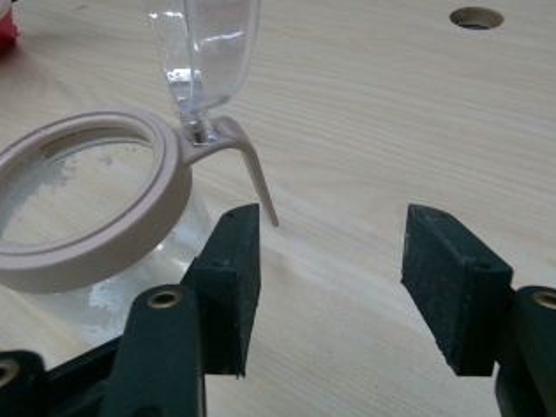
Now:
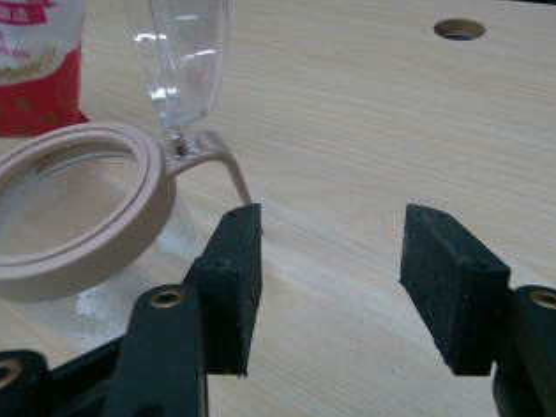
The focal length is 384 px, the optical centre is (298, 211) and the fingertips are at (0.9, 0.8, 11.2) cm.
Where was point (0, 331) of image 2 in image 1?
[8, 320]
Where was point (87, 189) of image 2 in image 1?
[97, 177]
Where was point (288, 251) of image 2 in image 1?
[302, 244]
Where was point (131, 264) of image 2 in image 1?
[146, 255]
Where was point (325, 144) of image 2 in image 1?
[339, 134]
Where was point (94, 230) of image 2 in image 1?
[107, 221]
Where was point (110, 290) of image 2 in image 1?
[124, 282]
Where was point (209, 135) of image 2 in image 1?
[227, 121]
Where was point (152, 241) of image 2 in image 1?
[168, 232]
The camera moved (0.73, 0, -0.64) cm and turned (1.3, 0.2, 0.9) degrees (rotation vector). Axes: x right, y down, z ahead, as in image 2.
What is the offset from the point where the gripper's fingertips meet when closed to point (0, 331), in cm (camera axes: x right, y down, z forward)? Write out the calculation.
Same point in image 1: (8, 320)
Lens distortion: small
Corrected for the turn = (8, 320) rotated by (-1.3, -0.2, -0.9) degrees = (6, 334)
Parallax in x = 6 − 0 = 6 px, too small to triangulate
Estimated depth ≈ 20.9 cm
Right of the camera ≈ -16.4 cm
Down from the camera ≈ 6.6 cm
From the fingertips = (right, down, depth) − fingertips = (-16.4, 6.6, 20.9) − (0.9, 0.8, 11.2) = (-17.3, 5.8, 9.7) cm
Is that point where the fingertips would close? no
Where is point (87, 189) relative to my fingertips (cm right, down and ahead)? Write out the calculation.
Same point in image 1: (97, 177)
Lens distortion: small
Corrected for the turn = (97, 177) rotated by (-1.3, -0.2, -0.9) degrees = (95, 189)
Parallax in x = 95 − 87 = 8 px, too small to triangulate
Estimated depth ≈ 17.4 cm
Right of the camera = (x − centre x) × depth / focal length = (87 − 298) × 17.4 / 384 = -9.6 cm
Down from the camera = (y − centre y) × depth / focal length = (189 − 211) × 17.4 / 384 = -1.0 cm
From the fingertips = (right, down, depth) − fingertips = (-9.6, -1.0, 17.4) − (0.9, 0.8, 11.2) = (-10.5, -1.8, 6.2) cm
Is that point where the fingertips would close? no
